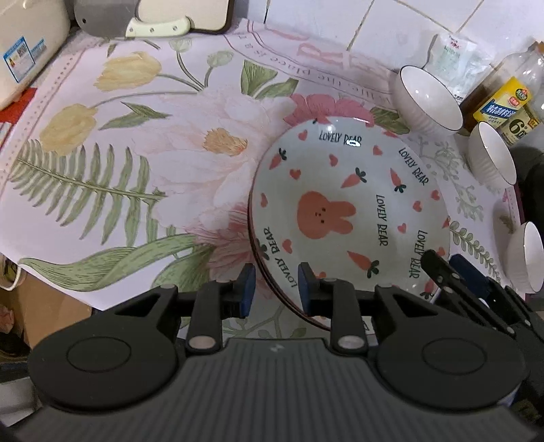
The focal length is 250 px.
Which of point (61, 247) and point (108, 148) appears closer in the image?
point (61, 247)

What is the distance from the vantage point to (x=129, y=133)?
0.24 m

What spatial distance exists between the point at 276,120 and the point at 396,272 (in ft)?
0.68

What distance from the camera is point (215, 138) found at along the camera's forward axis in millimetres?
255

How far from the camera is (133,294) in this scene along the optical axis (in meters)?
0.19

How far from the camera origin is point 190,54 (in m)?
0.29

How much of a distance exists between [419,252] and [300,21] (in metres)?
0.38

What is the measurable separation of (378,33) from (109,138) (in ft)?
1.38

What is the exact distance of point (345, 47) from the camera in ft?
1.18

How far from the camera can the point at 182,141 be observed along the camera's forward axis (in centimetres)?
24.7

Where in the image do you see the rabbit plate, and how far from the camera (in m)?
(350, 217), 0.227 m

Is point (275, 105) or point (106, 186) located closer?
point (106, 186)

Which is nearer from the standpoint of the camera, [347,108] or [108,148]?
[108,148]

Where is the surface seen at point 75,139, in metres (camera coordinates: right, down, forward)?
(-0.235, -0.085, 0.224)

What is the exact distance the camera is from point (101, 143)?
9.01 inches

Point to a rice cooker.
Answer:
(25, 47)

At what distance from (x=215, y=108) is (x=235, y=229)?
14.2cm

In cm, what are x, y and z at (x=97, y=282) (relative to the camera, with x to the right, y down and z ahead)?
(-16.4, 6.6, 18.7)

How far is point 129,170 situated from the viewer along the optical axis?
0.23 metres
